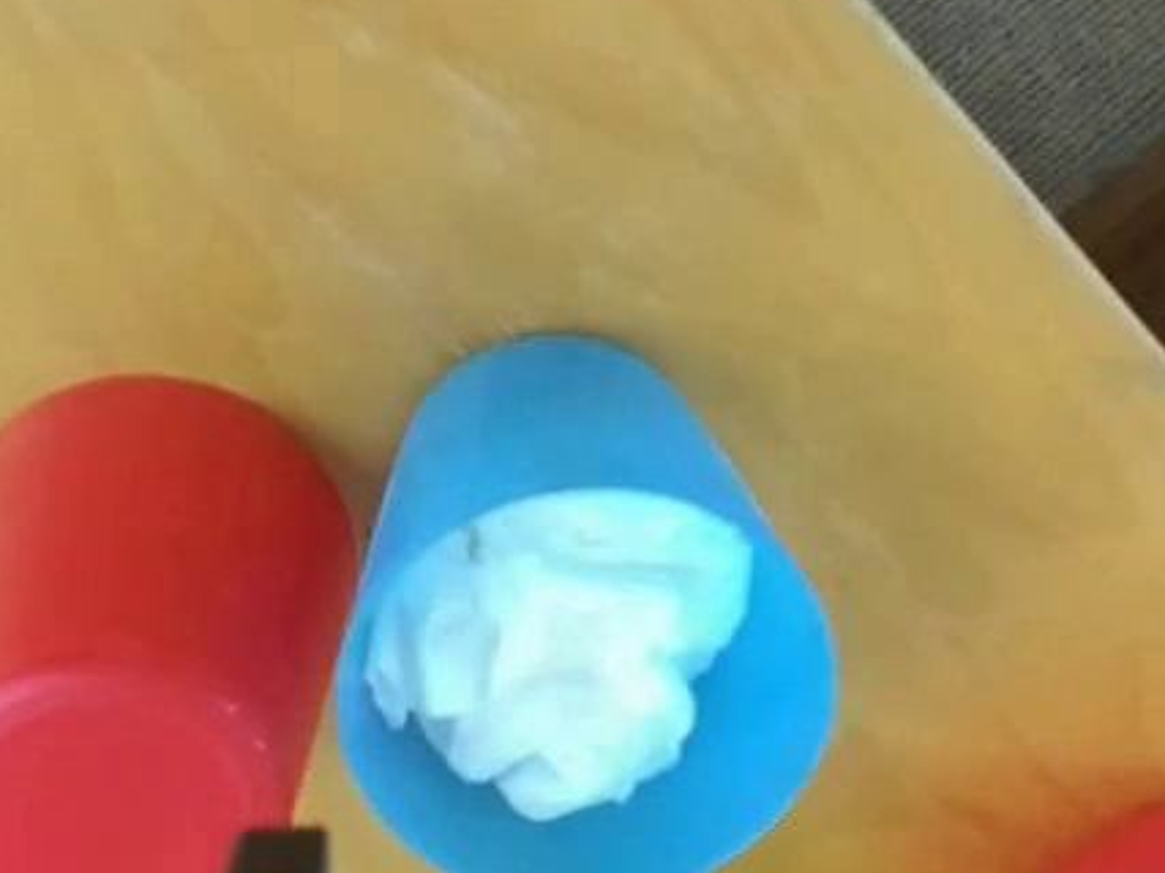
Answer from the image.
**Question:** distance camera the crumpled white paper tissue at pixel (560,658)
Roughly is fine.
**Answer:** Approx. 29 centimeters.

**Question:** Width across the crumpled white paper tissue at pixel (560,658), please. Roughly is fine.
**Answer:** Approx. 5 centimeters.

